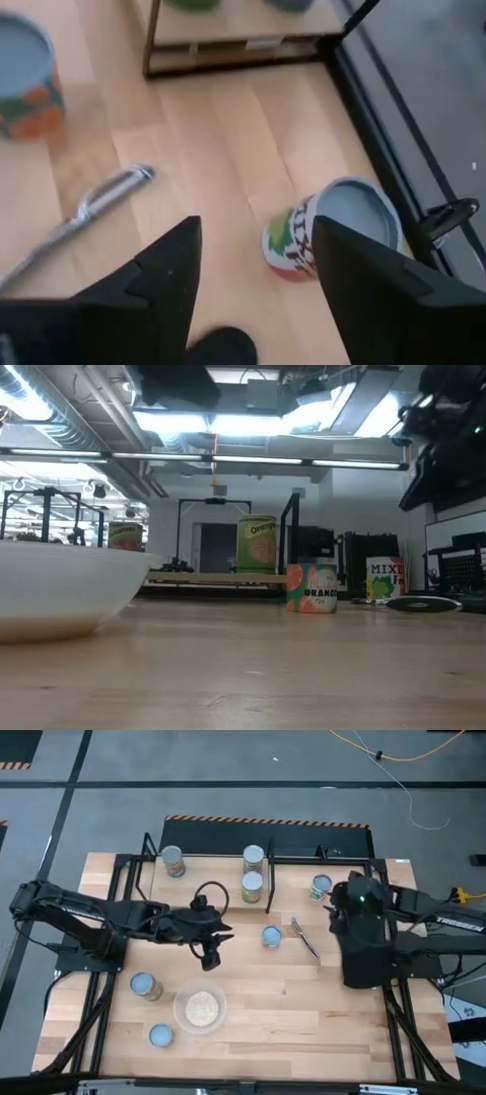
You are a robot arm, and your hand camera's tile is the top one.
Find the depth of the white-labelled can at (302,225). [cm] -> Approx. 22 centimeters
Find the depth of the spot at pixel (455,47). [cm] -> Approx. 193 centimeters
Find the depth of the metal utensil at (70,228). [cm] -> Approx. 21 centimeters
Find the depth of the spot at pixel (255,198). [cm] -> Approx. 29 centimeters
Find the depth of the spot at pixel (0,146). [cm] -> Approx. 23 centimeters
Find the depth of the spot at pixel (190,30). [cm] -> Approx. 26 centimeters
